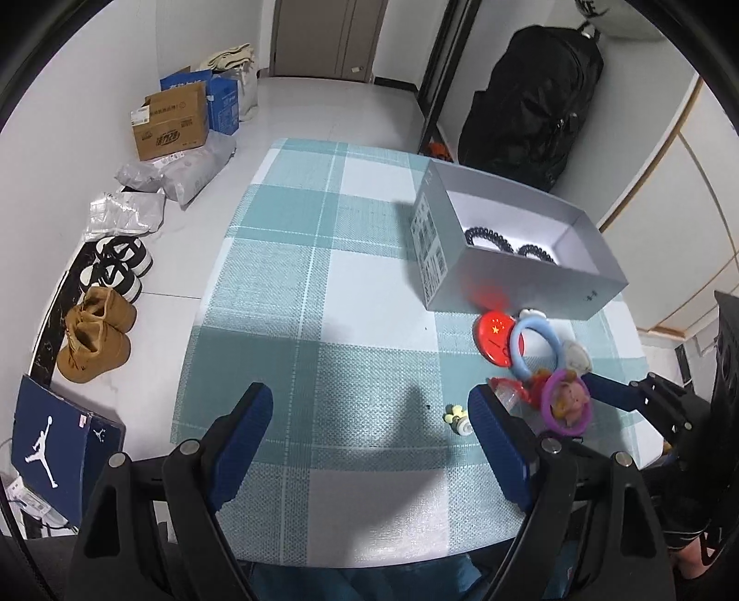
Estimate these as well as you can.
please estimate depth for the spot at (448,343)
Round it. 18 centimetres.
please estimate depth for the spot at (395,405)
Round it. 15 centimetres.
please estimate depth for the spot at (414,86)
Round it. 177 centimetres.
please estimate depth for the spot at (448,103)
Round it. 105 centimetres.
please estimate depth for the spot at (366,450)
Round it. 14 centimetres.
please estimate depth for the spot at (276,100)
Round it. 131 centimetres.
